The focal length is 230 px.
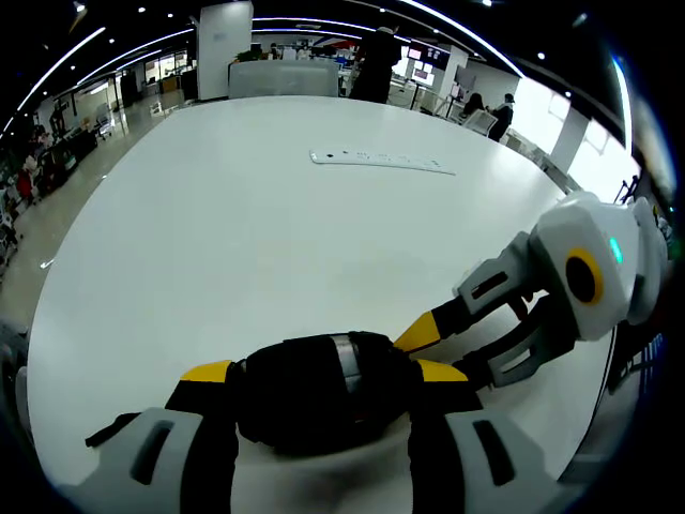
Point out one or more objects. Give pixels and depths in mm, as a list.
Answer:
- black tape measure [322,399]: 73 mm

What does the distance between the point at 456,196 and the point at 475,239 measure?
0.353 feet

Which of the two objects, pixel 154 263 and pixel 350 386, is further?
pixel 154 263

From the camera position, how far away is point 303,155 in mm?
342

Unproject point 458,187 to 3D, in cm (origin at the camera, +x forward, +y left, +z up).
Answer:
(36.9, -23.7, 14.3)

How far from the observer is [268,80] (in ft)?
2.130

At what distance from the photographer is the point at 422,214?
284 millimetres

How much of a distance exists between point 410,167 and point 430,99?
429.8 cm

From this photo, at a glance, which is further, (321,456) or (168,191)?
(168,191)

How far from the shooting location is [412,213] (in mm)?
282

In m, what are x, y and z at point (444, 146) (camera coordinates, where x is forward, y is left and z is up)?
(0.538, -0.320, 0.339)

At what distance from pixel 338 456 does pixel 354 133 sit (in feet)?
1.785

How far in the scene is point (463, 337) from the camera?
17.8cm

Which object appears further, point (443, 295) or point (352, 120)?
point (352, 120)

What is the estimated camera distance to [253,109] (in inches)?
20.55

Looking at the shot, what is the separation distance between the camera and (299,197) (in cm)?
26.6

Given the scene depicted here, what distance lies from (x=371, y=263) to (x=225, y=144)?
357 millimetres

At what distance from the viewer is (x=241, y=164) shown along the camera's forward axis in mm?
304
